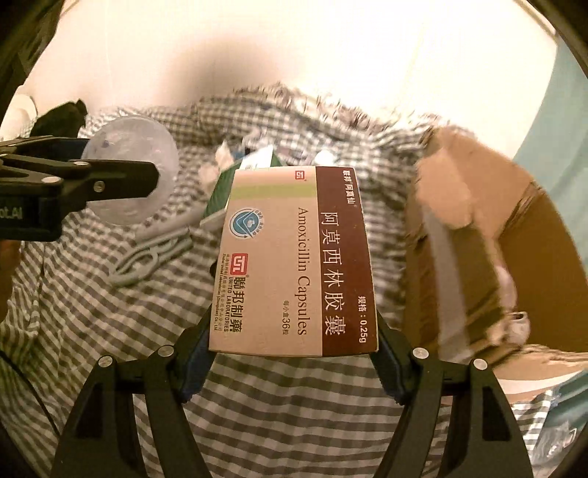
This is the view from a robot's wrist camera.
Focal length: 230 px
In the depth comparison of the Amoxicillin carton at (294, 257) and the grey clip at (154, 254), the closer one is the Amoxicillin carton.
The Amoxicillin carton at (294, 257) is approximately 6.2 centimeters in width.
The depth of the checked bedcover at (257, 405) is 14.3 centimeters.
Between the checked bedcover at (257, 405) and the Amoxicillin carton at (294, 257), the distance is 13.3 centimeters.
